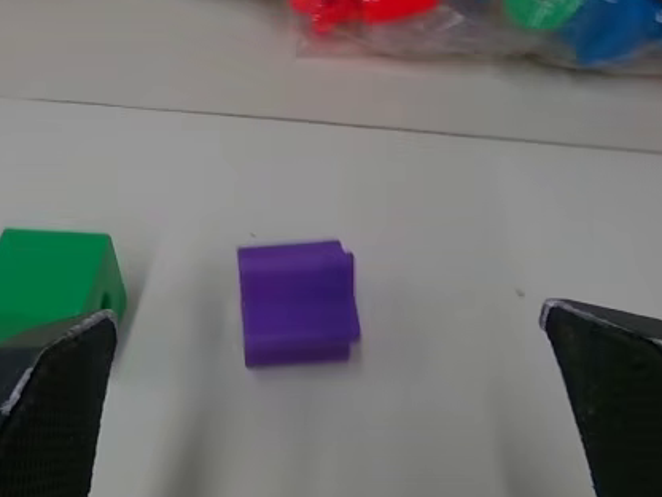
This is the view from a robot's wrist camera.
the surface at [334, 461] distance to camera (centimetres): 14.9
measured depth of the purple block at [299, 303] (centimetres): 16.3
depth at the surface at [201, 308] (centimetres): 17.8
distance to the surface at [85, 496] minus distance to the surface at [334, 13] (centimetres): -19.7
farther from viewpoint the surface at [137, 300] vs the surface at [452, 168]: surface at [452, 168]
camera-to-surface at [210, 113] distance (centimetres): 25.2
